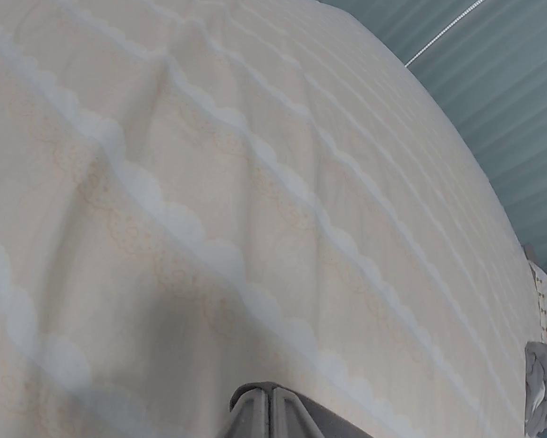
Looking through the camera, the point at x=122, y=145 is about 11.3 centimeters away.
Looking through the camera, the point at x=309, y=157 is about 18.6 centimeters away.
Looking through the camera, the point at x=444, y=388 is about 16.1 centimeters away.
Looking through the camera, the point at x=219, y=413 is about 8.1 centimeters away.
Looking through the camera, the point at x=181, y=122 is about 14.0 centimeters away.
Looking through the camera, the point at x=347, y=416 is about 10.7 centimeters away.
